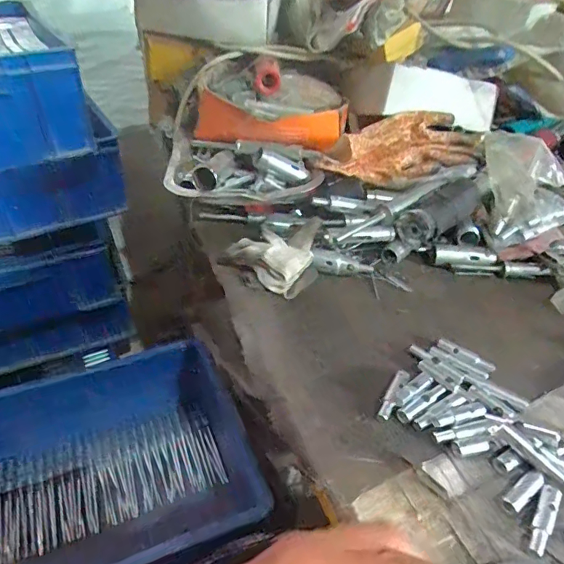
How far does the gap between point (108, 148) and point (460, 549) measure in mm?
708

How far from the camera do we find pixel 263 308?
1.488ft

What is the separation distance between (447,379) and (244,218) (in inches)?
11.82

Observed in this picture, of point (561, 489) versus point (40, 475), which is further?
point (40, 475)

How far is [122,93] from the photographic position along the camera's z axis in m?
1.010

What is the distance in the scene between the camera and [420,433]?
1.169 ft

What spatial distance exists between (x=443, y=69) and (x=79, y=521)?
2.445ft

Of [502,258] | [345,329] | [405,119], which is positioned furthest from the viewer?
[405,119]

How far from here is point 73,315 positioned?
33.61 inches

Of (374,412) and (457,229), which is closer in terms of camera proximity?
(374,412)

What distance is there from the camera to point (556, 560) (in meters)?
0.289

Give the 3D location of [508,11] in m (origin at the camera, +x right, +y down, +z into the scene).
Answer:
(0.315, -0.375, 0.651)

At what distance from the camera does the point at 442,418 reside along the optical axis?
362 millimetres

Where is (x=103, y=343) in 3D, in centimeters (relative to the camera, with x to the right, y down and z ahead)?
(-36.1, 12.5, 95.0)

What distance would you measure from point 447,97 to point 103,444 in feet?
2.173

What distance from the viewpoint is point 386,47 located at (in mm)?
585

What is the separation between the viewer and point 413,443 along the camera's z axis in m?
0.351

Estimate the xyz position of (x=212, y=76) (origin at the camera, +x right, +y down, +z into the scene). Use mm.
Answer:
(-93, -277, 632)

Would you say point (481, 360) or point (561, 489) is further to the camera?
point (481, 360)

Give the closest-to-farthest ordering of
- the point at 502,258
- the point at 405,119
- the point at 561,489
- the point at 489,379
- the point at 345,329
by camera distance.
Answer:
the point at 561,489 → the point at 489,379 → the point at 345,329 → the point at 502,258 → the point at 405,119

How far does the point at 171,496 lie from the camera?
2.133 ft

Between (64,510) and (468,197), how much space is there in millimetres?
643

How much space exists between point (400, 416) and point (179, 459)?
423 mm
